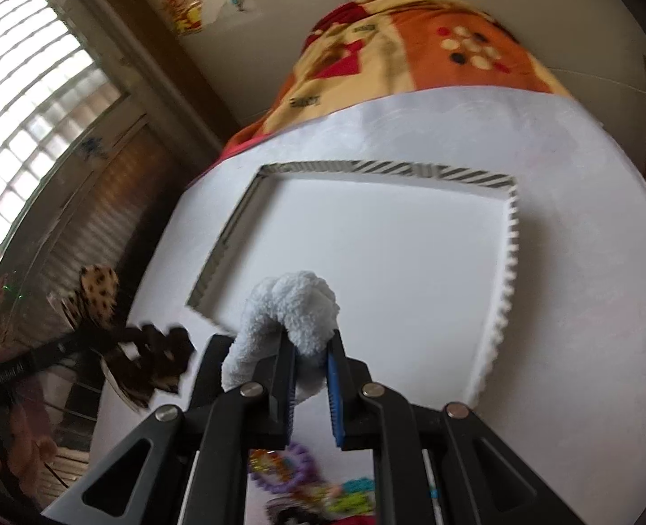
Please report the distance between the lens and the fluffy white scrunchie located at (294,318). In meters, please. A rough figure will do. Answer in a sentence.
The fluffy white scrunchie located at (294,318) is at a depth of 0.10 meters.

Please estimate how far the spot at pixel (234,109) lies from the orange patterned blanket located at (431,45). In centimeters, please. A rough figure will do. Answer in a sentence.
As the crow flies, the spot at pixel (234,109) to the orange patterned blanket located at (431,45) is 61 centimeters.

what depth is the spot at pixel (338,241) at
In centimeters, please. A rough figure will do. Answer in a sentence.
From the lens, the spot at pixel (338,241) is about 31 centimeters away.

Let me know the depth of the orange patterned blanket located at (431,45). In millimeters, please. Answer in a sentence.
Seen from the camera, the orange patterned blanket located at (431,45) lies at a depth of 331 millimeters.

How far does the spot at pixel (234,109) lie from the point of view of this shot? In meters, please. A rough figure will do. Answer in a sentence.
The camera sees the spot at pixel (234,109) at a depth of 0.72 meters.

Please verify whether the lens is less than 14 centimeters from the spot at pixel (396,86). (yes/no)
no

